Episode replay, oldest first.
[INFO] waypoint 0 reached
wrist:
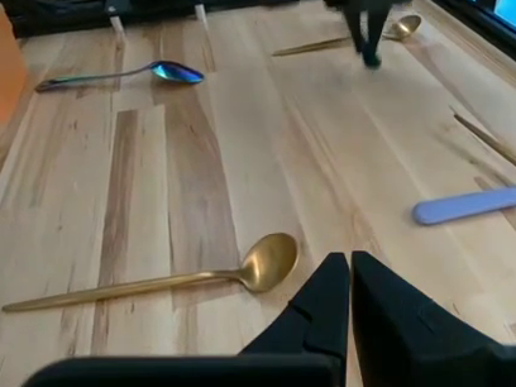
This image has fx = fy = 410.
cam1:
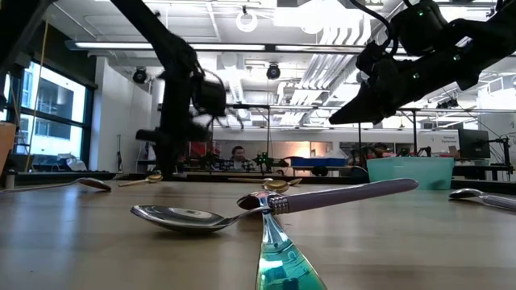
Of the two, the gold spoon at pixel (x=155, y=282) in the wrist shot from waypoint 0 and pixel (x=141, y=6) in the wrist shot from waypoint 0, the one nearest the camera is the gold spoon at pixel (x=155, y=282) in the wrist shot from waypoint 0.
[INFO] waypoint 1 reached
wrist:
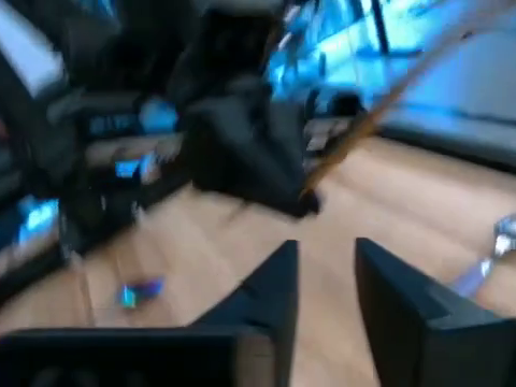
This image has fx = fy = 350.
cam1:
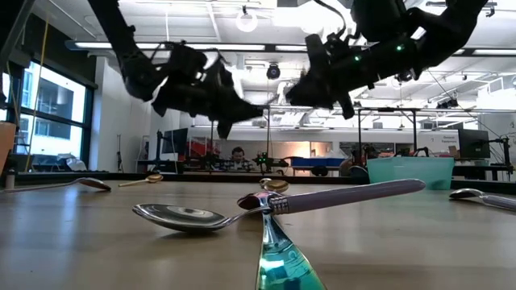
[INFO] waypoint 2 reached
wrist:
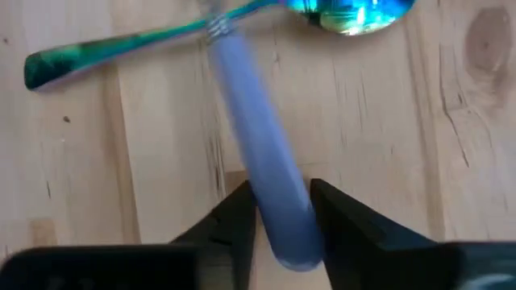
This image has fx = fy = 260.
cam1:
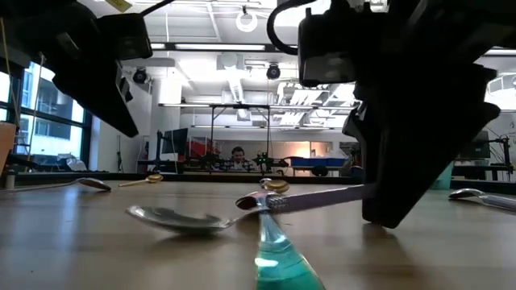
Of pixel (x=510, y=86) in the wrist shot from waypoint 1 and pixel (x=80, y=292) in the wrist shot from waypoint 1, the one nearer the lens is pixel (x=80, y=292) in the wrist shot from waypoint 1.
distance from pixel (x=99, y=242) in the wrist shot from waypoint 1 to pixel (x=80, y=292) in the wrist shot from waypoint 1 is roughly 9.4 cm
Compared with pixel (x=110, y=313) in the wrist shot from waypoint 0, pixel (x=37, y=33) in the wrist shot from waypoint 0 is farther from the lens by 31.3 cm.
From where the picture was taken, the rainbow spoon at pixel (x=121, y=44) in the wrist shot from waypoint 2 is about 11.1 cm away.
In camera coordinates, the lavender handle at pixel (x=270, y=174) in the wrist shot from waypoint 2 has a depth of 8.6 cm.
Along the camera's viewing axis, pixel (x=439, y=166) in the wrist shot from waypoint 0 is 30.4 cm out.
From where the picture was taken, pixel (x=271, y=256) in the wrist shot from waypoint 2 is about 11.2 cm away.
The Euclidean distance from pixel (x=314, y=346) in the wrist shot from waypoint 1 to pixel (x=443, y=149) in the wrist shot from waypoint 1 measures 25.9 cm.
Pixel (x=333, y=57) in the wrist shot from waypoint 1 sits 368.4 cm from the camera.
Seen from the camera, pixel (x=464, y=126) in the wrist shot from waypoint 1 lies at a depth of 192.9 cm.
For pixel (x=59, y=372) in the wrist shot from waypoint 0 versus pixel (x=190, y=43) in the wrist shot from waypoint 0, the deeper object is pixel (x=190, y=43) in the wrist shot from waypoint 0.
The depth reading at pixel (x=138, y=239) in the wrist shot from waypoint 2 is 11.9 cm.
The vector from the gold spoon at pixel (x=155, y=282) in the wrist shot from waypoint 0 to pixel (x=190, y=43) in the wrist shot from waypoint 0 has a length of 34.2 cm.
